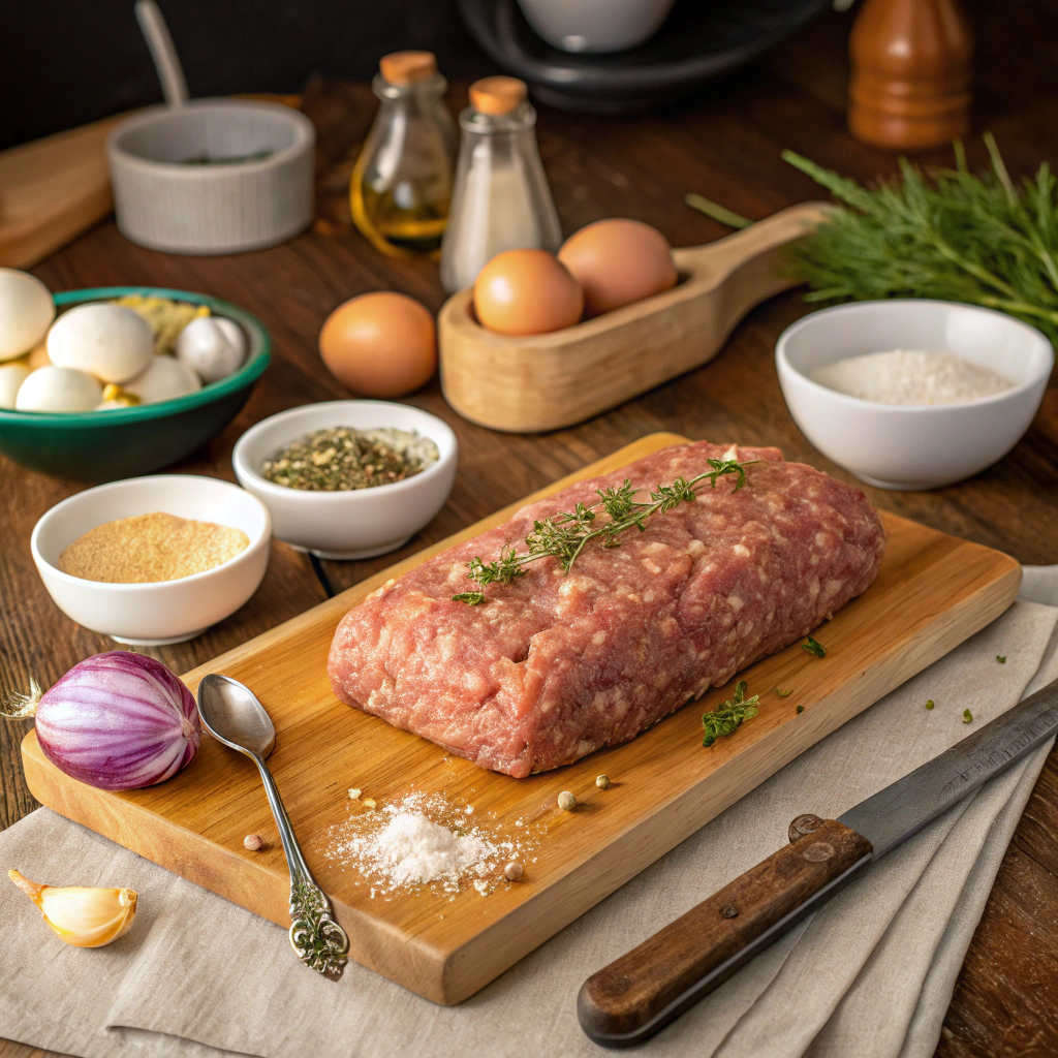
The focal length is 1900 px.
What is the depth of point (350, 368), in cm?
91.0
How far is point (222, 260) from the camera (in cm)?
107.5
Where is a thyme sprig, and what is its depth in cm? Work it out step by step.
Position in the image: (589, 527)
Edges: (452, 597), (756, 459)
Apparent size = sqrt((756 - 452)^2 + (597 - 459)^2) = 334 px
Actual size ≈ 12.1 cm
Distance = focal length * actual size / apparent size = 1900 * 12.1 / 334 = 68.8 cm
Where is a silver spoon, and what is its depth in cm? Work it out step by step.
Position in the image: (257, 744)
Edges: (217, 674), (336, 978)
Apparent size = sqrt((336 - 217)^2 + (978 - 674)^2) = 326 px
Actual size ≈ 10.6 cm
Distance = focal length * actual size / apparent size = 1900 * 10.6 / 326 = 61.8 cm
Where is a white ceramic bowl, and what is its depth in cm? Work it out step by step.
Position in the image: (159, 597)
Edges: (38, 571), (269, 543)
Apparent size = sqrt((269 - 38)^2 + (571 - 543)^2) = 233 px
Actual size ≈ 8.8 cm
Distance = focal length * actual size / apparent size = 1900 * 8.8 / 233 = 71.8 cm
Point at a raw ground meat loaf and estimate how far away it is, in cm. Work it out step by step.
Position in the image: (608, 615)
Edges: (349, 704), (878, 522)
Apparent size = sqrt((878 - 349)^2 + (704 - 522)^2) = 559 px
Actual size ≈ 19.5 cm
Distance = focal length * actual size / apparent size = 1900 * 19.5 / 559 = 66.3 cm
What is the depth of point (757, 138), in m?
1.22
